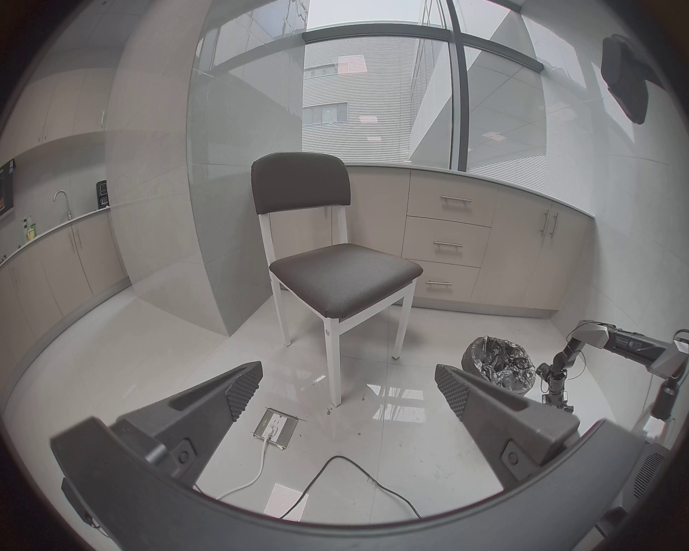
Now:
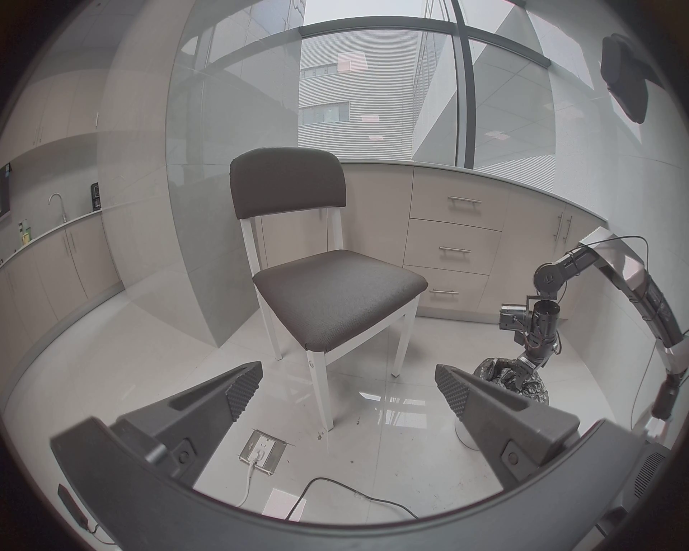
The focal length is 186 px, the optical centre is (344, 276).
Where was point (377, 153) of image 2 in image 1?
[376, 155]
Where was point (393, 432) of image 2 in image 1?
[395, 407]
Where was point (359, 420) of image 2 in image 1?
[364, 396]
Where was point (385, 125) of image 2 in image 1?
[383, 126]
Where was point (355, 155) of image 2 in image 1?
[355, 156]
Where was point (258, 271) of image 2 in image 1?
[274, 261]
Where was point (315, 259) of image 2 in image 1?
[324, 250]
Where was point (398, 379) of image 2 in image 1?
[399, 361]
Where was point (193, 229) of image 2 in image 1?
[209, 223]
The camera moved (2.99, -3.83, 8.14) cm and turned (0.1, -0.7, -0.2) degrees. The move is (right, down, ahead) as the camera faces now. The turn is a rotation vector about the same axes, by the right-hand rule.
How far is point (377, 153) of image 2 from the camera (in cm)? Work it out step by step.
In image 1: (376, 155)
Lens distortion: too large to triangulate
Depth ≈ 117.3 cm
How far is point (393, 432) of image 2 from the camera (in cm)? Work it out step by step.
In image 1: (395, 407)
Lens distortion: too large to triangulate
Depth ≈ 48.6 cm
